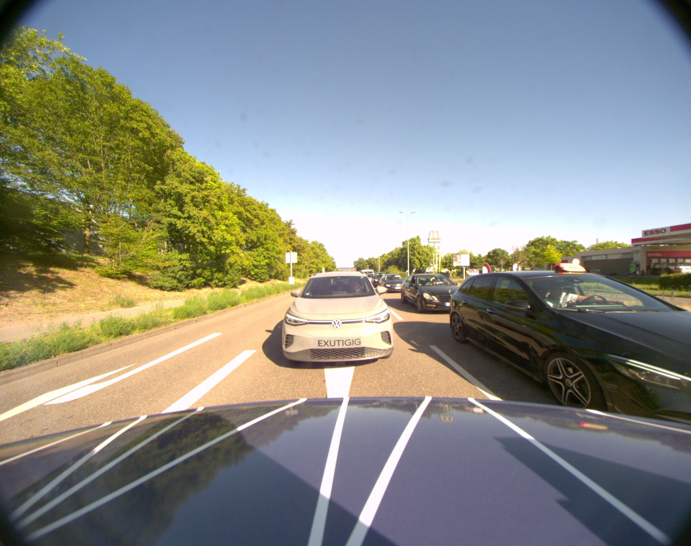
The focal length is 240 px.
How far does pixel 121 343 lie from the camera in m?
5.99

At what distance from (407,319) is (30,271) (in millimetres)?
16017

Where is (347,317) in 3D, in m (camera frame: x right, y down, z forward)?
(0.01, 0.67, 3.91)

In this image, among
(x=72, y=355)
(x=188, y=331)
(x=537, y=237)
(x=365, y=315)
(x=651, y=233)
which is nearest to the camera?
(x=365, y=315)

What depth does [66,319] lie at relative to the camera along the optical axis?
8.41m

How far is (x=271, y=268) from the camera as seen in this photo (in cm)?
3252

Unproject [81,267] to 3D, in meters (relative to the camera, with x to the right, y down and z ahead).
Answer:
(-14.19, -0.44, 13.00)

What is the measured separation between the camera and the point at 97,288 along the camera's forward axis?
457 inches

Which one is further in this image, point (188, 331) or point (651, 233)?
point (651, 233)

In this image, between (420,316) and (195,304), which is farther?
(195,304)

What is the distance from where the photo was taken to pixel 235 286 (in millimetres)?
21544

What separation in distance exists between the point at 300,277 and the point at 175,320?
45357 millimetres

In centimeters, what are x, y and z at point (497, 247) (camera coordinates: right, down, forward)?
(4017, -760, 6481)

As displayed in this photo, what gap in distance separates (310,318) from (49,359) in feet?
16.7

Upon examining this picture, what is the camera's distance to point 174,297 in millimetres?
14275

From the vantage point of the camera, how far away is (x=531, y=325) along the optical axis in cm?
304

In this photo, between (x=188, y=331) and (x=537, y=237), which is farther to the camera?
(x=537, y=237)

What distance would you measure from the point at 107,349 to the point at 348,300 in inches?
225

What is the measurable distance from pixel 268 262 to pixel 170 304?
16652 mm

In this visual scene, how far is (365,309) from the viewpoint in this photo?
13.9 feet

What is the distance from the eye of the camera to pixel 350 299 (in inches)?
187

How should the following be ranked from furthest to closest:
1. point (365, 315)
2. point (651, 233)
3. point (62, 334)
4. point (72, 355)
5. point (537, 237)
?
point (537, 237)
point (651, 233)
point (62, 334)
point (72, 355)
point (365, 315)

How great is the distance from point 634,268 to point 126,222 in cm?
5875
